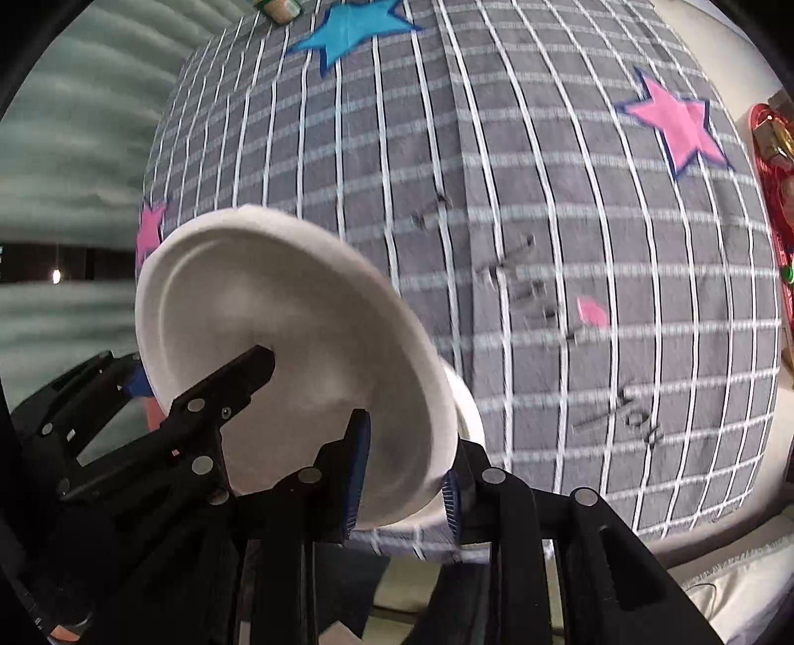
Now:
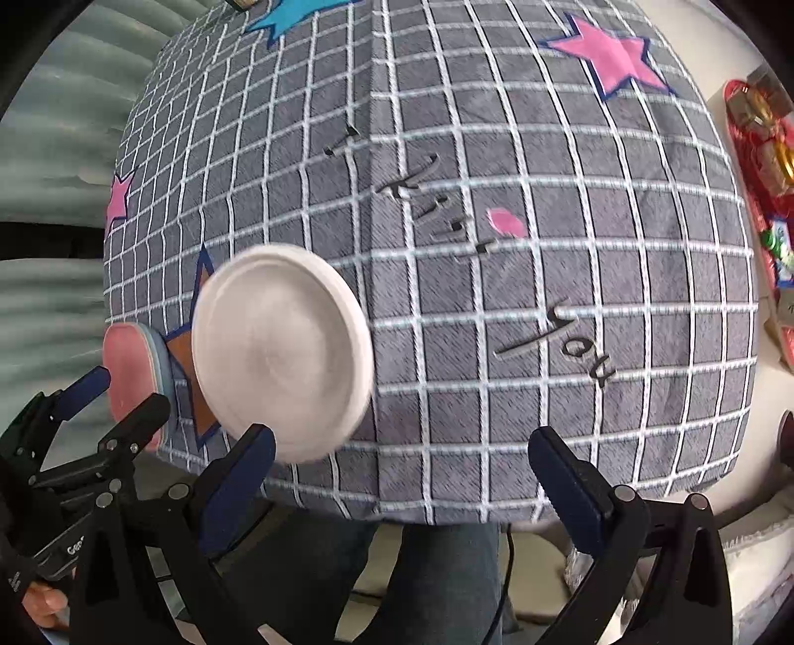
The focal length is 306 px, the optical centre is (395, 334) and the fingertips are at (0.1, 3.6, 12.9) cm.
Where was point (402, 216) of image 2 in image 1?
[500, 302]
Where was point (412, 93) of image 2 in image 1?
[502, 159]
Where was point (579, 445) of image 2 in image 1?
[629, 496]
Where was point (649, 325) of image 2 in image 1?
[694, 397]
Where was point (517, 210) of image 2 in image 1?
[602, 300]
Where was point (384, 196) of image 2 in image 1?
[484, 282]
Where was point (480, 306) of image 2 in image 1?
[565, 388]
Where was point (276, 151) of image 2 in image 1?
[353, 209]
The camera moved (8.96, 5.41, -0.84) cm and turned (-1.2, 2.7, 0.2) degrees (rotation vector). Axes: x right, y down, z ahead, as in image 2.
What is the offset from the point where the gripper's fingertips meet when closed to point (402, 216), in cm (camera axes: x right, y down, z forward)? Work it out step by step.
In image 1: (500, 302)
Lens distortion: too large to triangulate
Depth by eye ≈ 19.5 cm
Right of the camera ≈ 0.5 cm
Down from the camera ≈ -7.9 cm
Offset = (right, down, depth) - fingertips = (0.5, -7.9, 19.5) - (0.1, 3.6, 12.9) = (0.4, -11.5, 6.6) cm
If I closed now, would that point be between the fingertips? no
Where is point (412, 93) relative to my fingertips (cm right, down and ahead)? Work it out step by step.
In image 1: (502, 159)
Lens distortion: too large to triangulate
Depth by eye ≈ 17.8 cm
Right of the camera ≈ 1.3 cm
Down from the camera ≈ -18.3 cm
Offset = (right, down, depth) - fingertips = (1.3, -18.3, 17.8) - (0.1, 3.6, 12.9) = (1.2, -21.9, 4.9) cm
If I closed now, would that point be between the fingertips? no
